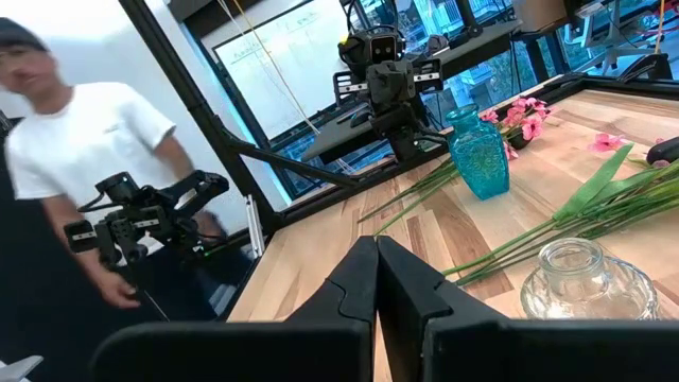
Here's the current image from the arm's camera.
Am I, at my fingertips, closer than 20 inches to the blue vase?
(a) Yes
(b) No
a
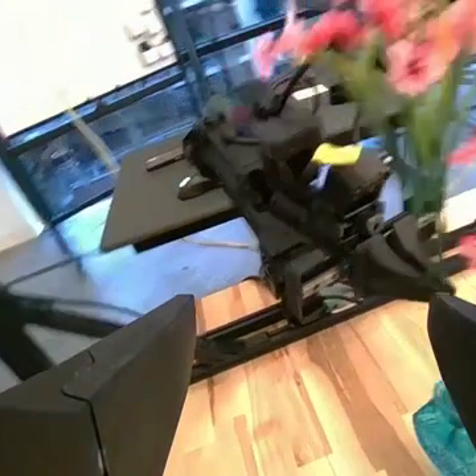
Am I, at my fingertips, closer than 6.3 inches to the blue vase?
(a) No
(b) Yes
a
